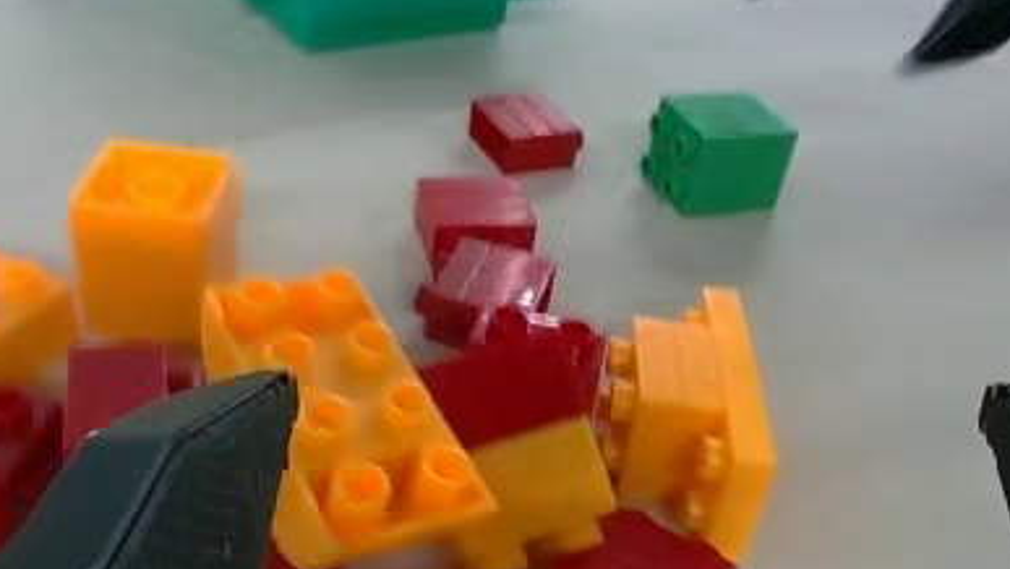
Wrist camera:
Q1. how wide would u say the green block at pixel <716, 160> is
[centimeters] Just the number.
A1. 4.7

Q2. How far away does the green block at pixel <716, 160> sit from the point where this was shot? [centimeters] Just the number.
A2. 32.4

